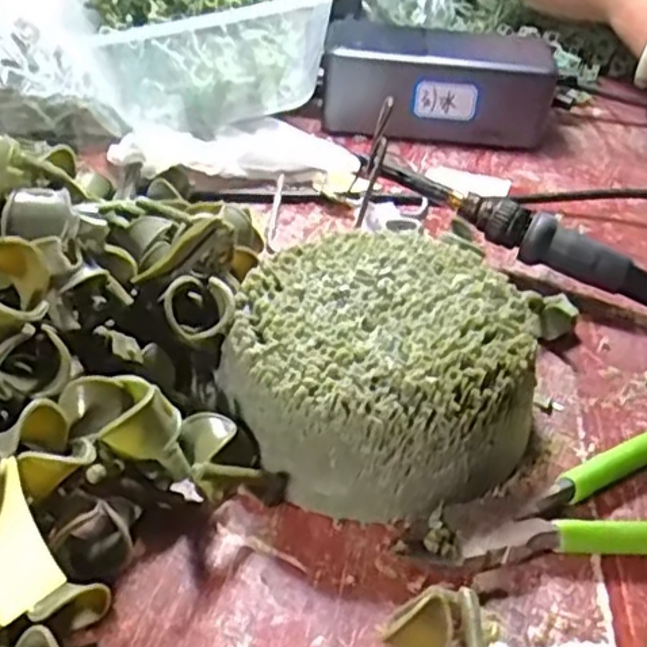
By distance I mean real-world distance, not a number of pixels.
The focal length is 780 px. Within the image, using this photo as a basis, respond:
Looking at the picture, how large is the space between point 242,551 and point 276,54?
267 mm

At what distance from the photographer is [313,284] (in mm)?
267

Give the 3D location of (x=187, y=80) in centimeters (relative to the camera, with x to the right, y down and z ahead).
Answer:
(-7.0, -12.6, 40.9)

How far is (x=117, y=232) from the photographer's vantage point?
303 millimetres

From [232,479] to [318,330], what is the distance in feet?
0.182

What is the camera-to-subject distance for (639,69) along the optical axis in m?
0.486

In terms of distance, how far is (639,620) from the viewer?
0.223 metres

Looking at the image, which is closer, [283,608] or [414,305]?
[283,608]

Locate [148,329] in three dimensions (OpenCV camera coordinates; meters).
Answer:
(-0.061, 0.002, 0.272)

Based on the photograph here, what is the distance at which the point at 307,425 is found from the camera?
9.19 inches

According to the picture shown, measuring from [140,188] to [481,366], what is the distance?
20.6 centimetres

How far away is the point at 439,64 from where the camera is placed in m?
0.430

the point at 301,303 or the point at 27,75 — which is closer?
the point at 301,303

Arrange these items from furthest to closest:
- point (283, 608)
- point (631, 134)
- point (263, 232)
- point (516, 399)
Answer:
point (631, 134), point (263, 232), point (516, 399), point (283, 608)

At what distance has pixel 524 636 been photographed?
0.714ft

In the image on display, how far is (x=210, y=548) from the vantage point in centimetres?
23.5

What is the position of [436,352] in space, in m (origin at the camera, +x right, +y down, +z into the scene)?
(0.035, 0.009, 0.241)

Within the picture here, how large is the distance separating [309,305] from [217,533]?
0.258ft

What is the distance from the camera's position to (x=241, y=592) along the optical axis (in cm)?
22.5

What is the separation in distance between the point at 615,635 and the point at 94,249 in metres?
0.197

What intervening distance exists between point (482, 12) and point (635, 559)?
462 mm

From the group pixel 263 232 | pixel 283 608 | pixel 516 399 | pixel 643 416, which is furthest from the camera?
pixel 263 232

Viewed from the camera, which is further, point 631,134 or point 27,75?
point 631,134
